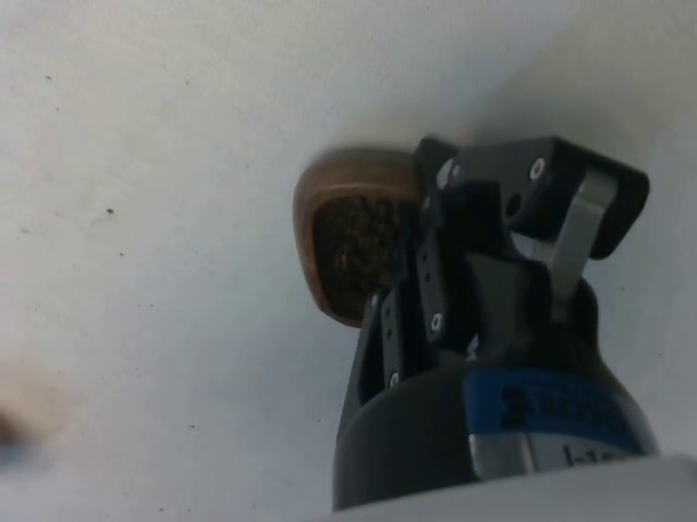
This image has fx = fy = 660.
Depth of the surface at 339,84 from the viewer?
242 millimeters.
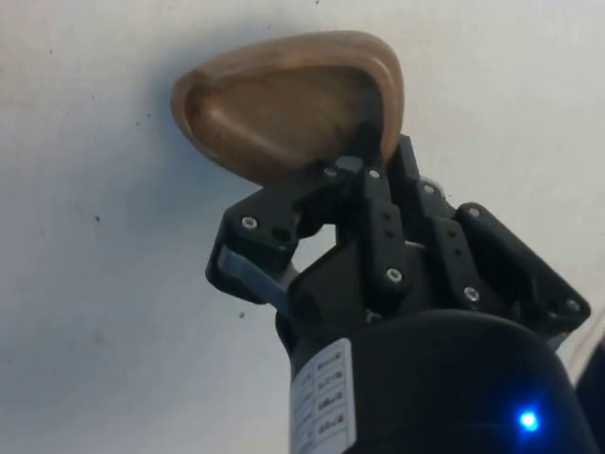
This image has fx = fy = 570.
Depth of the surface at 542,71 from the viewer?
325 millimeters.
